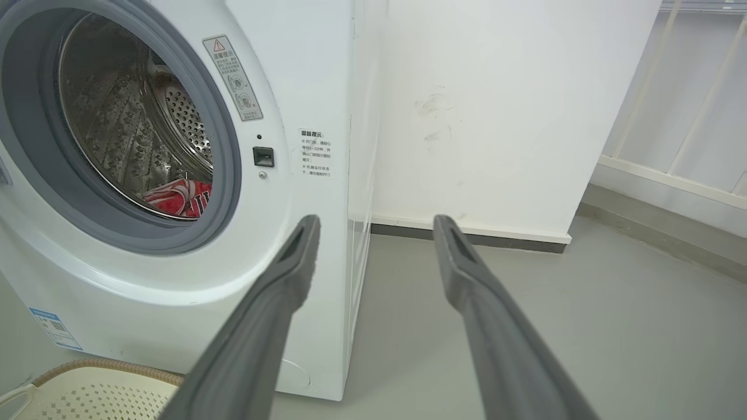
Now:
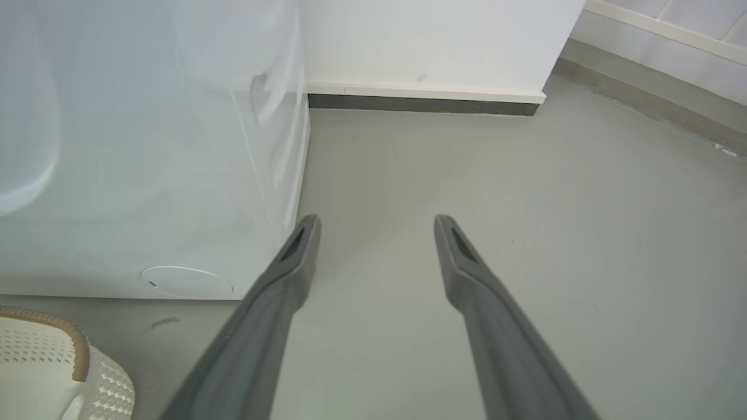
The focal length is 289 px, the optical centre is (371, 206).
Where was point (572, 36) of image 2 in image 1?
[594, 184]
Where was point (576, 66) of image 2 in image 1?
[600, 210]
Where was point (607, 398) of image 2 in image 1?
out of view
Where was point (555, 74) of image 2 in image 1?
[581, 217]
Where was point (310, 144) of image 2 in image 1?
[369, 264]
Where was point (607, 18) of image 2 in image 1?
[624, 172]
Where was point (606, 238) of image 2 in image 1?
[639, 377]
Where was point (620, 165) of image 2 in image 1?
[650, 305]
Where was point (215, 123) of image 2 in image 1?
[347, 267]
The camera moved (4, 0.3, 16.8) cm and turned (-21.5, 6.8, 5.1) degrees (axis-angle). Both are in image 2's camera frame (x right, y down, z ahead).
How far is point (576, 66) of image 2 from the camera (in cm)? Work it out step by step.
In image 1: (600, 210)
Lens distortion: small
Without the rotation = (600, 210) rotated by (21.5, -6.8, -5.1) degrees = (558, 82)
Disparity in x = 558 - 576 = -18 px
Pixels from centre = 558 - 371 = 187 px
Depth = (focal length * move right - pixels from centre * move ahead) / disparity = (289 * 4 - 187 * 16.8) / (-18) = (1156 - 3141.6) / (-18) = -1985.6 / (-18) = 110.3 cm
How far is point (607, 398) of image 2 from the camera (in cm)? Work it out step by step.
In image 1: out of view, so can't triangulate
Depth by eye: about 40.4 cm
